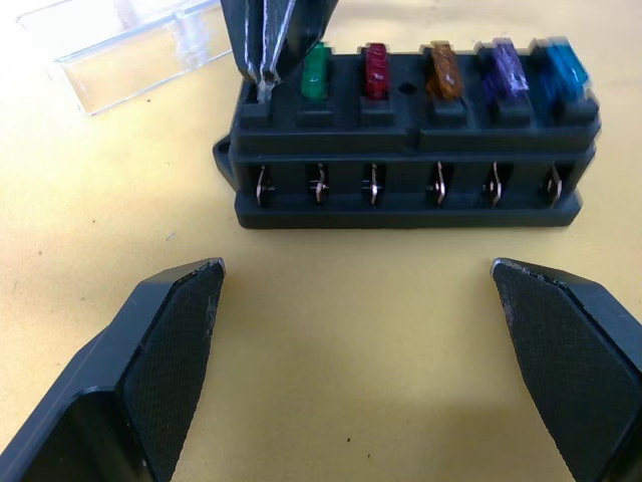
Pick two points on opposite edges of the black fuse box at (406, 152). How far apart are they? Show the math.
Physical size ≈ 4.8 cm
Endpoints: (406, 54), (407, 227)
Apparent size = sqrt((407 - 406)^2 + (227 - 54)^2) = 173 px
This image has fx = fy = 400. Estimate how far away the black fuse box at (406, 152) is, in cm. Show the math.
Depth = focal length * physical size / apparent size = 400 * 4.8 / 173 = 11.1 cm
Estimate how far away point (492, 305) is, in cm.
10.2
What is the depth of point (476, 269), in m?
0.11
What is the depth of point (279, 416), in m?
0.09
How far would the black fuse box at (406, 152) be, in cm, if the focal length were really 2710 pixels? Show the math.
Depth = focal length * physical size / apparent size = 2710 * 4.8 / 173 = 75.2 cm
